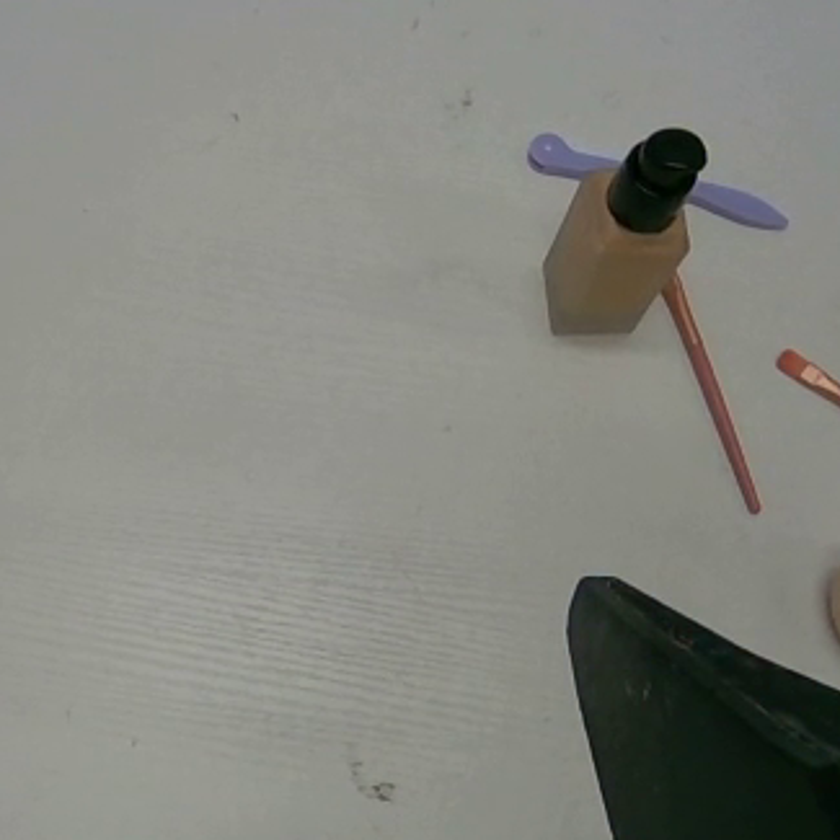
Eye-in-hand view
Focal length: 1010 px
**Question:** Please tell me how long the dark cap is.
**Answer:** The true length of the dark cap, not its pixel size, is 3.2 cm.

**Question:** I'm about to grab the dark cap. How wide is it?
**Answer:** Width-wise, the dark cap comes in at 2.1 cm.

**Question:** Can I get the width of the tan bottle?
**Answer:** The tan bottle has a width of 4.1 cm.

